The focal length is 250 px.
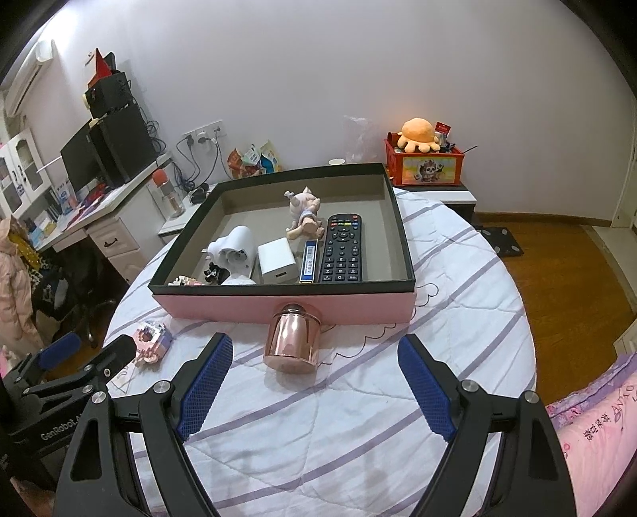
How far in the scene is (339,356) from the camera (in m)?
0.211

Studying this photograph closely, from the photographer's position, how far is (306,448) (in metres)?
0.158

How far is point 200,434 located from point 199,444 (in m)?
0.010

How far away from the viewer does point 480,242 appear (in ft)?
0.880

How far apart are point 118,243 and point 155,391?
118.8 centimetres

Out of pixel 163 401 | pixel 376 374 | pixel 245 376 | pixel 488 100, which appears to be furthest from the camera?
pixel 488 100

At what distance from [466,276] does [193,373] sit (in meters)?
0.272

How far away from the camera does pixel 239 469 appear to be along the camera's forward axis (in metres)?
0.148

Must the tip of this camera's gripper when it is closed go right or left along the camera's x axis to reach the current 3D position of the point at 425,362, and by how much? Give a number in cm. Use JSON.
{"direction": "right", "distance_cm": 4.3}

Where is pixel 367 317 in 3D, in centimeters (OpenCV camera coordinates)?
(4.9, 4.0, 21.9)

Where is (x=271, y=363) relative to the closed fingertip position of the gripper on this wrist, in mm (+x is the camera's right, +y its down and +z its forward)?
(-37, 40, 65)

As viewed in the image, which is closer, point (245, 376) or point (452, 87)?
point (245, 376)

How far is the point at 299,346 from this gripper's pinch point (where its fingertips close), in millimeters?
66

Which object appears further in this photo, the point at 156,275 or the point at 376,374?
the point at 156,275

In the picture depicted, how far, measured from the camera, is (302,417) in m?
0.177

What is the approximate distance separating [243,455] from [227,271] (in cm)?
21.6

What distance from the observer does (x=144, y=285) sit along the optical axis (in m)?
0.328

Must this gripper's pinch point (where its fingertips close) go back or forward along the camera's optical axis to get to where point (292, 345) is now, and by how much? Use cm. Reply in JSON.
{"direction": "forward", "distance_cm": 6.1}

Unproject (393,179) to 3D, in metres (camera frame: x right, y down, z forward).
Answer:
(0.357, -0.421, 1.011)

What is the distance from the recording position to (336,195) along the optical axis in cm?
37.6

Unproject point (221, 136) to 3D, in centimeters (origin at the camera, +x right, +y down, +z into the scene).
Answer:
(-46.7, -69.6, 104.8)

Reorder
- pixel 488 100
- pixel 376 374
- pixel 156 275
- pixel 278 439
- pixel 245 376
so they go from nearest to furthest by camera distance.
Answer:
pixel 278 439
pixel 376 374
pixel 245 376
pixel 156 275
pixel 488 100

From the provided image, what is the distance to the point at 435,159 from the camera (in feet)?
2.831

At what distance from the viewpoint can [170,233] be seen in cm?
103.3

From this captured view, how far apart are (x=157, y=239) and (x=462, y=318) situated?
125.7 cm

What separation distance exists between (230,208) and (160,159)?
102.9cm

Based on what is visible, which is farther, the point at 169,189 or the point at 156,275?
the point at 169,189
